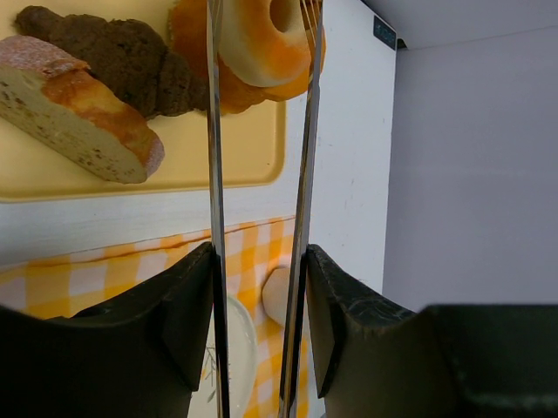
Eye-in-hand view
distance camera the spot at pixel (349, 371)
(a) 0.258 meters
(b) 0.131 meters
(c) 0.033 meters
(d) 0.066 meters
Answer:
d
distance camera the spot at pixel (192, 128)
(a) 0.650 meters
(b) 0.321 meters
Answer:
b
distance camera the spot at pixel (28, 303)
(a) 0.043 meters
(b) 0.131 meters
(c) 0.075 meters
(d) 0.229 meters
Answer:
d
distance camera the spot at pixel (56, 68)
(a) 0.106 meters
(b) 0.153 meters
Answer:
b
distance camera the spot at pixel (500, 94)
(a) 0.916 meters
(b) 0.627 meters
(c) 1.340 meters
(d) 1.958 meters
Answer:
b
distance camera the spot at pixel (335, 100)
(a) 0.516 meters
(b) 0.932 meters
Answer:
a
